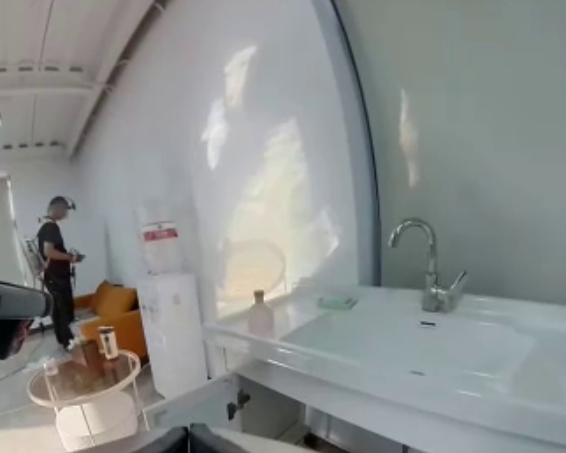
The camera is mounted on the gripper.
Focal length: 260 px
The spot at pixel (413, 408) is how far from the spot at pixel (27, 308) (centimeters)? Estimated: 55.9 centimeters.
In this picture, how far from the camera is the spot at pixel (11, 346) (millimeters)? 160 millimeters, roughly.
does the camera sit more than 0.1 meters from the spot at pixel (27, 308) yep
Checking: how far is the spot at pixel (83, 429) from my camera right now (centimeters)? It's about 73.2 centimeters away.
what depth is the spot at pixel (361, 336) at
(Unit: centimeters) I'd say 65.9 centimeters.
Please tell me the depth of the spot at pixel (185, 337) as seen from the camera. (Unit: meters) Roughly 1.416 meters from the viewpoint.
